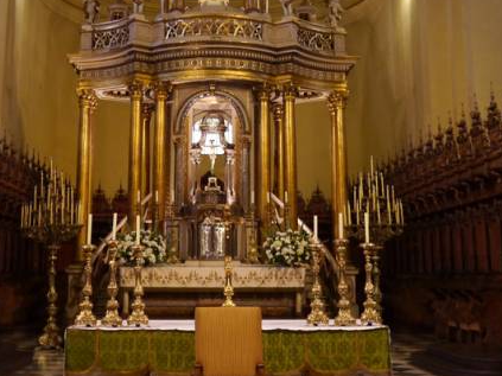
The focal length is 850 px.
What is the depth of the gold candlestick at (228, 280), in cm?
610.5
